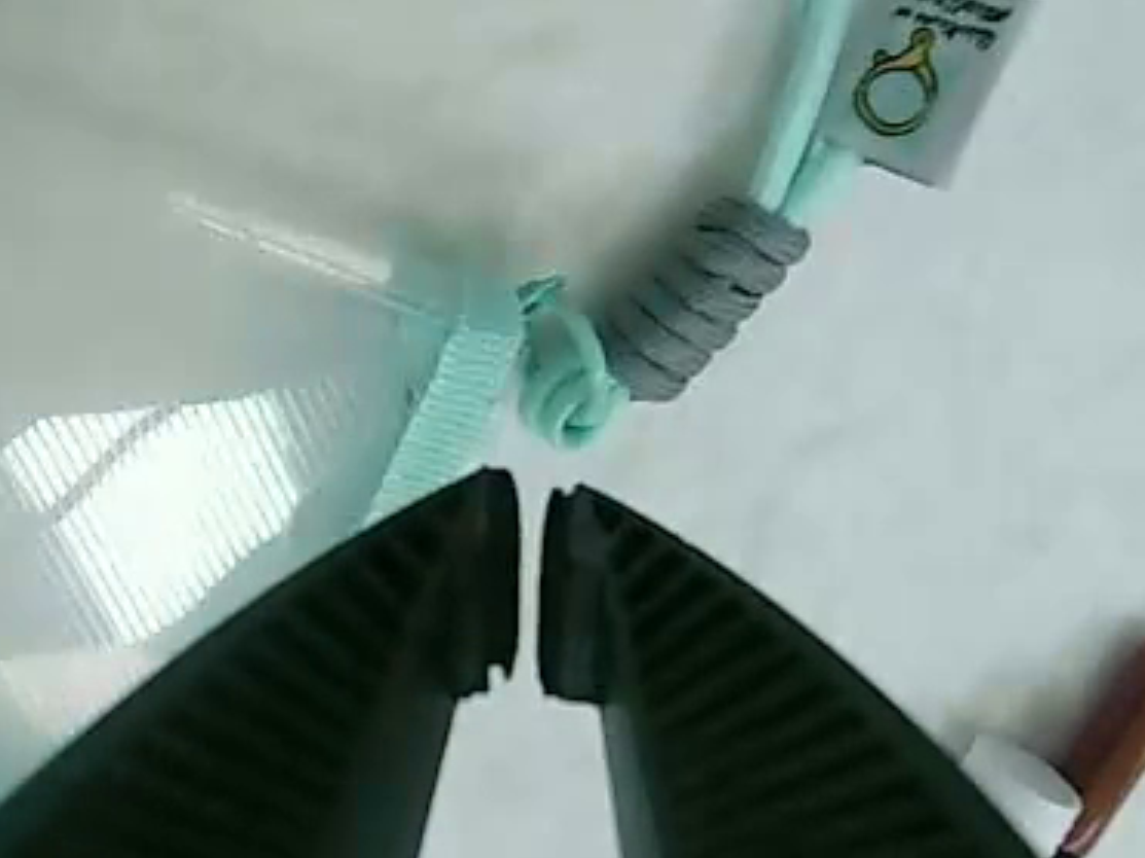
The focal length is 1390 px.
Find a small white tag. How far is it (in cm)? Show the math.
Position in the image: (908, 91)
Endpoints: (852, 34), (985, 99)
Size in pixels = √((985 − 852)² + (99 − 34)²) = 148 px
True size ≈ 2.3 cm
Depth = focal length × true size ÷ size in pixels = 1390 × 2.3 ÷ 148 = 21.6 cm
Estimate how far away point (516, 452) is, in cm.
22.8
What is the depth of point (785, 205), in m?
0.223
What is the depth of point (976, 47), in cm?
21.1
